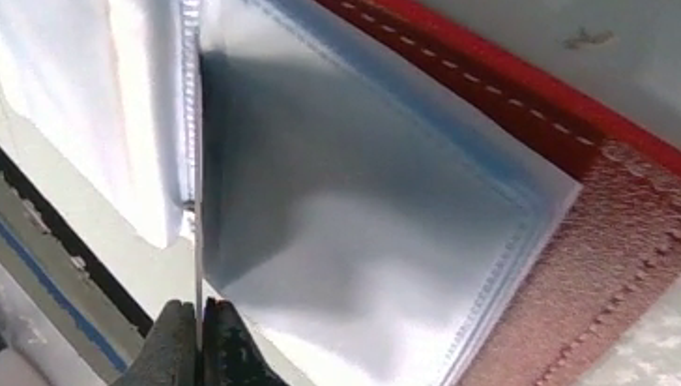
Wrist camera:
**Question:** Which is nearer to the camera, would you say: the point at (322, 105) or the point at (171, 235)?
**Answer:** point at (322, 105)

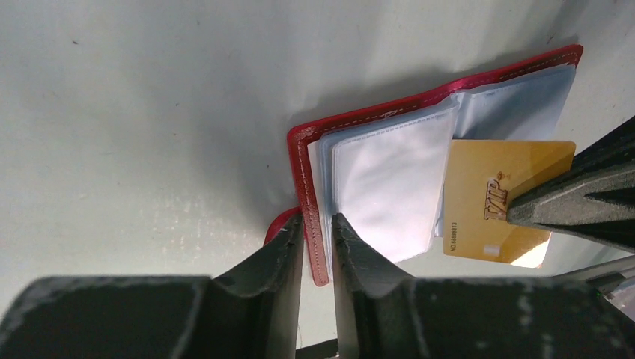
**Question:** Which is nearer to the camera, would you say: the sleeves at (390, 180) or the point at (252, 80)?
**Answer:** point at (252, 80)

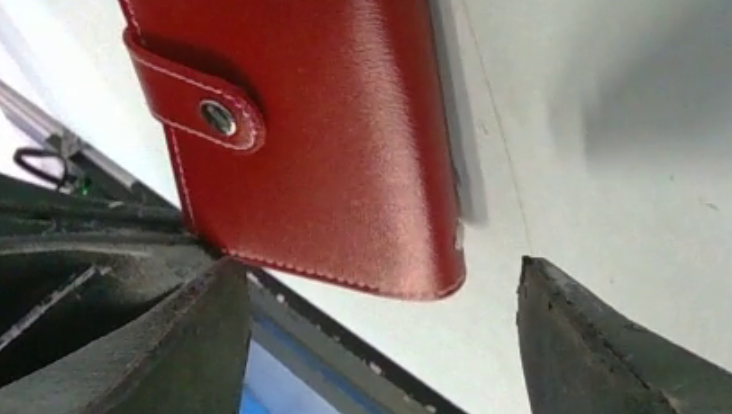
**Question:** Which is nearer to the camera, would you say: the point at (466, 60) or the point at (687, 193)?
**Answer:** point at (687, 193)

